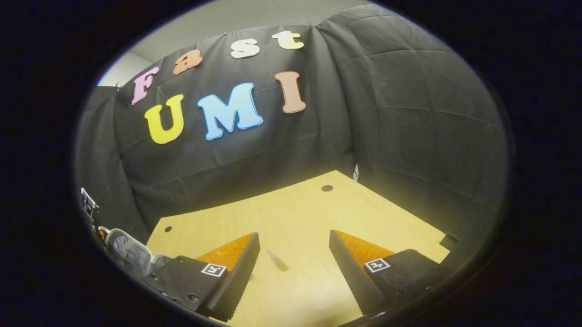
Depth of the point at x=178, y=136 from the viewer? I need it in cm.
Depth: 68.7 centimeters.
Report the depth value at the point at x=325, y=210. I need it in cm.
Approximately 49.6 centimeters.
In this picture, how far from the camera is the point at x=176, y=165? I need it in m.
0.719 meters or so.
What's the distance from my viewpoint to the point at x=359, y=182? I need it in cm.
Estimated at 101.0 centimeters.
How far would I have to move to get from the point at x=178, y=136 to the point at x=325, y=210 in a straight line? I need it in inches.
It's about 36.6 inches.
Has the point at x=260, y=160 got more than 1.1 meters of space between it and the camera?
no
